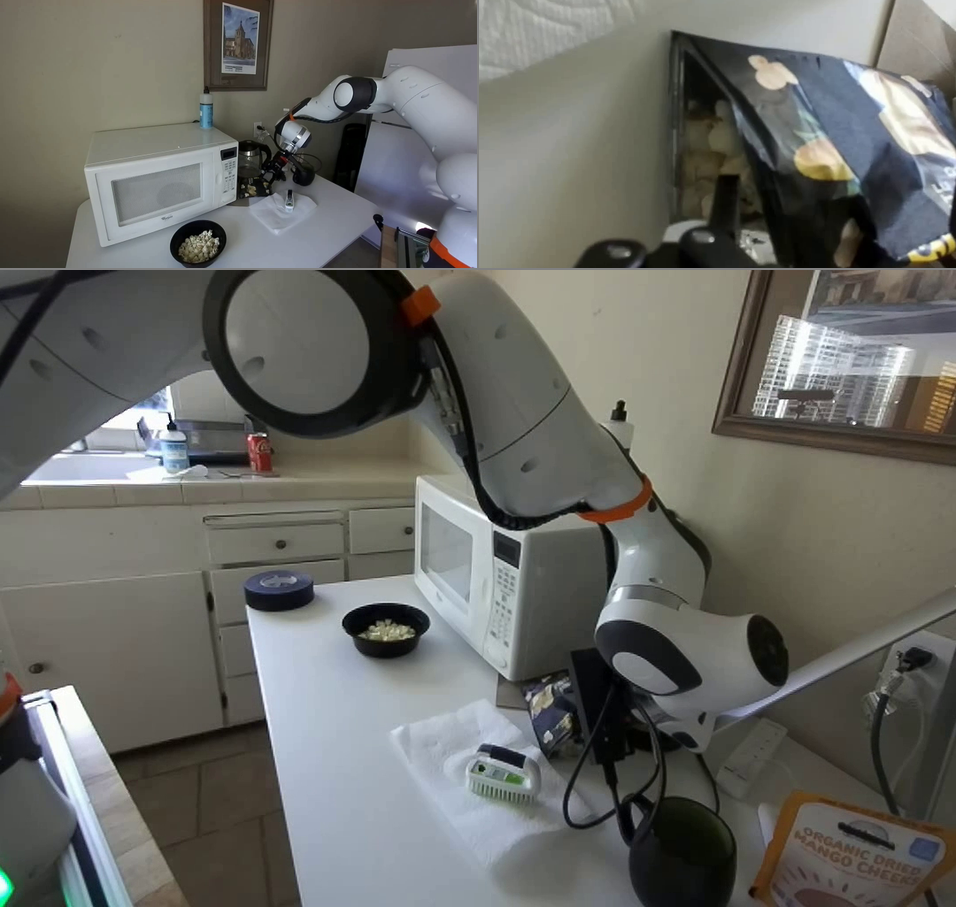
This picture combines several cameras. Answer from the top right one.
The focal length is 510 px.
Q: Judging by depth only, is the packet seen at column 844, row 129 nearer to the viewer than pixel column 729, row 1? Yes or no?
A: yes
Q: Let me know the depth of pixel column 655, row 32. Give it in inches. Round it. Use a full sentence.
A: The camera sees pixel column 655, row 32 at a depth of 7 in.
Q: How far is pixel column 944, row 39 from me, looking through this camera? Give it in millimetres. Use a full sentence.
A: Pixel column 944, row 39 lies at roughly 308 mm from the camera.
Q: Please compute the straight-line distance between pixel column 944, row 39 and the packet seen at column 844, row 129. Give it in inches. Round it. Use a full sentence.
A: The direct distance between pixel column 944, row 39 and the packet seen at column 844, row 129 works out to 7 in.
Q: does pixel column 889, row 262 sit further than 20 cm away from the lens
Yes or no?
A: no
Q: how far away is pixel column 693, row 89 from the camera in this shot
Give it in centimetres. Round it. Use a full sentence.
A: In this image, the depth of pixel column 693, row 89 is roughly 17 cm.
